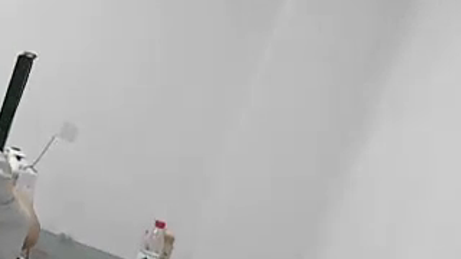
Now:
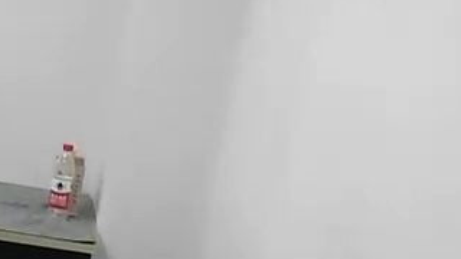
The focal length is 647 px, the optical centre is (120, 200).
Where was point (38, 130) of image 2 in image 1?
[132, 201]
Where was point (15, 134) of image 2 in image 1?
[109, 201]
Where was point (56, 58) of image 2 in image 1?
[163, 135]
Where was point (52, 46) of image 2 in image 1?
[161, 124]
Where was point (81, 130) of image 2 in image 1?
[174, 208]
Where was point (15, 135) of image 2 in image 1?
[108, 203]
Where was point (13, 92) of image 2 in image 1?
[115, 161]
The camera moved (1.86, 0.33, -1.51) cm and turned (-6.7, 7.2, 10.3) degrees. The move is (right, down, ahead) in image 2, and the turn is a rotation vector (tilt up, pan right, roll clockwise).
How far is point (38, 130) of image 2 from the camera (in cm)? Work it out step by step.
Match in image 1: (132, 201)
Lens distortion: small
Corrected for the turn = (132, 201) rotated by (6.7, -7.2, -10.3) degrees = (44, 130)
Parallax in x = 44 − 38 = 6 px, too small to triangulate
Estimated depth ≈ 216.7 cm
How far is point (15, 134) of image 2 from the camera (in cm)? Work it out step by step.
Match in image 1: (109, 201)
Lens distortion: small
Corrected for the turn = (109, 201) rotated by (6.7, -7.2, -10.3) degrees = (21, 134)
Parallax in x = 21 − 15 = 6 px, too small to triangulate
Estimated depth ≈ 215.8 cm
